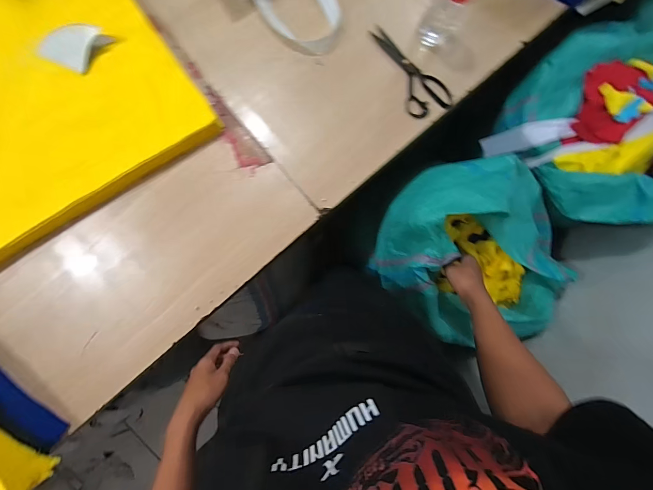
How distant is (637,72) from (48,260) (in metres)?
1.259

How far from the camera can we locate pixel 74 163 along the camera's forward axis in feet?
1.909

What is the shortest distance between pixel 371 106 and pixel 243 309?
2.649 ft

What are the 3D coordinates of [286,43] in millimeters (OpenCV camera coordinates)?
(-79, -400, 645)

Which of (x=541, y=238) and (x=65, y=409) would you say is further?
(x=541, y=238)

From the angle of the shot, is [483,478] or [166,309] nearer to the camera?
[483,478]

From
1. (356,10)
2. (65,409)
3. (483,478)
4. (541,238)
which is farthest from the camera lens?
(541,238)

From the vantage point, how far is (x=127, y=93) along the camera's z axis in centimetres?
57.9

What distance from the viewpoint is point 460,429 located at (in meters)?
0.246

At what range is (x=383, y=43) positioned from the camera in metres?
0.670

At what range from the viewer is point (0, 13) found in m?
0.549

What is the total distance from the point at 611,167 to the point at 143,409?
1.692 m

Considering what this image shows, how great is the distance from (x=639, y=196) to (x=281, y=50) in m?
0.807

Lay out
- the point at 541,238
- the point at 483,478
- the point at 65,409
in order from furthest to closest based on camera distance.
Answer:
1. the point at 541,238
2. the point at 65,409
3. the point at 483,478

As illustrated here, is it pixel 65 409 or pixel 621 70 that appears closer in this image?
pixel 65 409

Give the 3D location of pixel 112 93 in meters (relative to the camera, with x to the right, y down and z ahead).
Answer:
(-0.380, -0.269, 0.576)

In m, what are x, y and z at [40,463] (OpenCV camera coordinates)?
(-0.445, 0.341, 0.505)

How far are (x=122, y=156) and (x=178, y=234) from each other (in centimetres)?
16.9

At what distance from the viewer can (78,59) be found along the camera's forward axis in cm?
55.3

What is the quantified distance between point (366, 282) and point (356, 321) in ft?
0.429

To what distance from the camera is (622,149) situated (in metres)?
0.728

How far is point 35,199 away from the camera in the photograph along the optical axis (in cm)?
57.1

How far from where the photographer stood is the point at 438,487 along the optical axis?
0.192 metres
